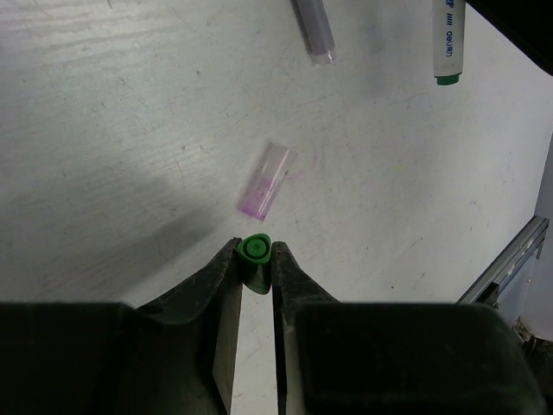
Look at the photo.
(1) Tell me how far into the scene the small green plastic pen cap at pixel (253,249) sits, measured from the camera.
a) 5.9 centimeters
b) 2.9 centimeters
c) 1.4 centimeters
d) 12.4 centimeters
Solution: d)
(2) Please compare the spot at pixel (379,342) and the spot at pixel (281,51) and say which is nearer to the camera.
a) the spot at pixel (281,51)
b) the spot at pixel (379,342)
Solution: b)
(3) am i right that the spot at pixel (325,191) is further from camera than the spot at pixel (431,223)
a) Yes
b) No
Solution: b)
